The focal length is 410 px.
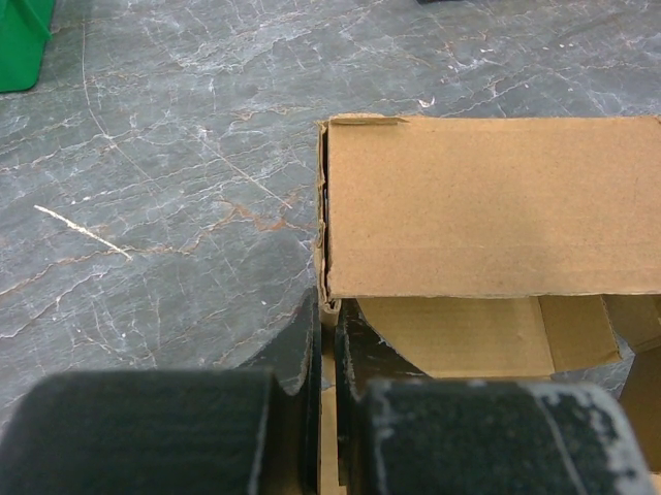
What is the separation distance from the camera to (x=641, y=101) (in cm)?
27.3

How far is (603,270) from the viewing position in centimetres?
10.1

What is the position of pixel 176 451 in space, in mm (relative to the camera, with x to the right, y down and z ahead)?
(-12, 15, 30)

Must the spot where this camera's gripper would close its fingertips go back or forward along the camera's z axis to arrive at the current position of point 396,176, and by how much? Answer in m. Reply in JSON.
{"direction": "back", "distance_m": 0.036}

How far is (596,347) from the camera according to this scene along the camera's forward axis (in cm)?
16.4

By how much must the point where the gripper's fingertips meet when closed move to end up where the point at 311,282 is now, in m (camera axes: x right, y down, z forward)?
(-0.011, -0.002, 0.061)

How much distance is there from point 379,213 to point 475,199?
2.7 centimetres

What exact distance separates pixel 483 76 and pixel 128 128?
23.9 cm

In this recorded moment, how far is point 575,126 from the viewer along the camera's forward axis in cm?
12.2

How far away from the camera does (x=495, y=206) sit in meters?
0.110

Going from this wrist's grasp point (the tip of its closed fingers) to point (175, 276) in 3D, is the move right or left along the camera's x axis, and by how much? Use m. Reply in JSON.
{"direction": "left", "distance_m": 0.081}

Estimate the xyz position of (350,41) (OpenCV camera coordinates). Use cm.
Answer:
(1.0, -15.0, 29.2)

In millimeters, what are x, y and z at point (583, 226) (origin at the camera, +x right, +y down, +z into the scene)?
(65, -6, 107)

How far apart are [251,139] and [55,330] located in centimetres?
14.7

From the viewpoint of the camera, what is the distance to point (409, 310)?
197mm

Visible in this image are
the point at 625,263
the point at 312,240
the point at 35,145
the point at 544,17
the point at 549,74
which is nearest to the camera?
the point at 625,263

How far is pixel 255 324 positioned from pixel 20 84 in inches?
8.82

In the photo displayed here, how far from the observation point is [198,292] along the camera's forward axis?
8.10 inches

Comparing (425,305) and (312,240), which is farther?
(312,240)

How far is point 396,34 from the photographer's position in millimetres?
297

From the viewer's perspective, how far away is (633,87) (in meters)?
0.279

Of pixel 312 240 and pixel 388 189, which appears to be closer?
pixel 388 189

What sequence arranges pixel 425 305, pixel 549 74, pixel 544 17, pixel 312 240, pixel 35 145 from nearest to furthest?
pixel 425 305 < pixel 312 240 < pixel 35 145 < pixel 549 74 < pixel 544 17

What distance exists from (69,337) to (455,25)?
0.324 meters

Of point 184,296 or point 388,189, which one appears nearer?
point 388,189

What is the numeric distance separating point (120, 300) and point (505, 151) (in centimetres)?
18.8

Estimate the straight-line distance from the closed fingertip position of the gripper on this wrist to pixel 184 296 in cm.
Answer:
9.3
